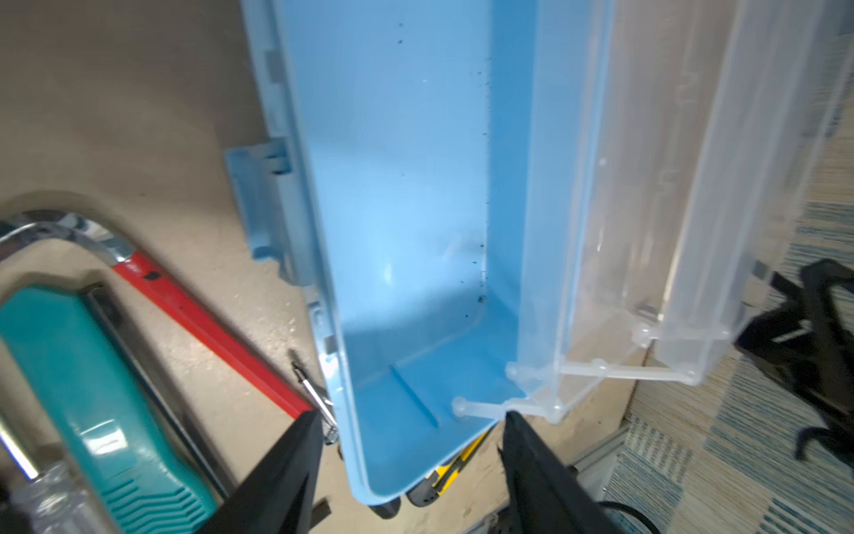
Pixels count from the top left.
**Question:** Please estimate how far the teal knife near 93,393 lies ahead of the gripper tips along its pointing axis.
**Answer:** 2.8 centimetres

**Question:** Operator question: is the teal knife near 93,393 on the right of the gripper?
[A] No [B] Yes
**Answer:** A

